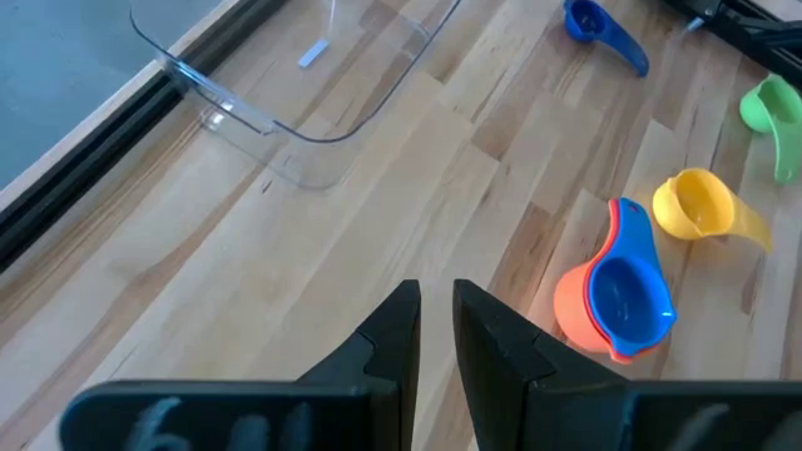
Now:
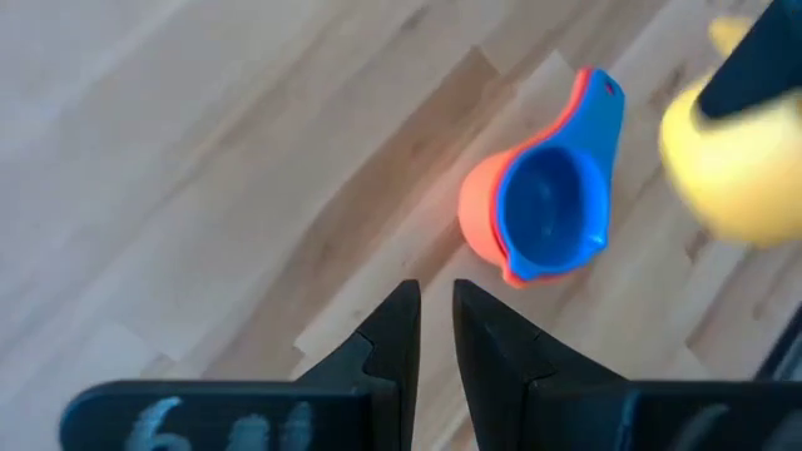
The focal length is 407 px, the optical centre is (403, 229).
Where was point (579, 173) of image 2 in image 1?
[636, 269]
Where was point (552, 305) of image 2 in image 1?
[650, 373]
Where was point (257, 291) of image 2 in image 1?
[432, 410]
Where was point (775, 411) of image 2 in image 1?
on the gripper
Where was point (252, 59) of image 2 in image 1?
[395, 246]
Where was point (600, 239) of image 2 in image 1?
[670, 314]
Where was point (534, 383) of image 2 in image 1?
on the gripper
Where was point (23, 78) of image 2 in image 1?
[269, 292]
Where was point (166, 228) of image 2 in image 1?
hidden
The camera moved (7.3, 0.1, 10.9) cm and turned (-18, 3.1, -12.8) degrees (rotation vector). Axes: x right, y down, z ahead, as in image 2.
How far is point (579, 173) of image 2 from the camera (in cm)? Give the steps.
In image 1: (636, 269)
Lens distortion: small
With the camera's turn undone = (636, 269) rotated by (18, -3.1, 12.8) degrees = (608, 189)
Parallax in x = 608 − 579 = 29 px
Pixels from centre = 608 − 403 = 205 px
Depth = (focal length × move right − pixels from centre × move ahead) ÷ parallax = (407 × 7.3 − 205 × 10.9) ÷ 29 = (2971.1 − 2234.5) ÷ 29 = 736.6 ÷ 29 = 25.4 cm
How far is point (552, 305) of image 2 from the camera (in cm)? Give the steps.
In image 1: (650, 373)
Lens distortion: small
With the camera's turn undone = (650, 373) rotated by (18, -3.1, 12.8) degrees = (584, 281)
Parallax in x = 584 − 552 = 32 px
Pixels from centre = 584 − 403 = 181 px
Depth = (focal length × move right − pixels from centre × move ahead) ÷ parallax = (407 × 7.3 − 181 × 10.9) ÷ 32 = (2971.1 − 1972.9) ÷ 32 = 998.2 ÷ 32 = 31.2 cm
